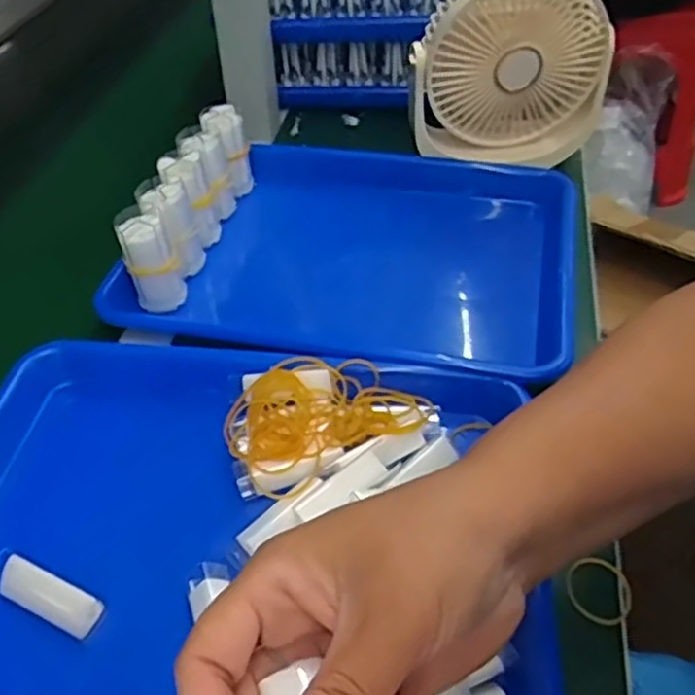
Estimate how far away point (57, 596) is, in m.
0.355
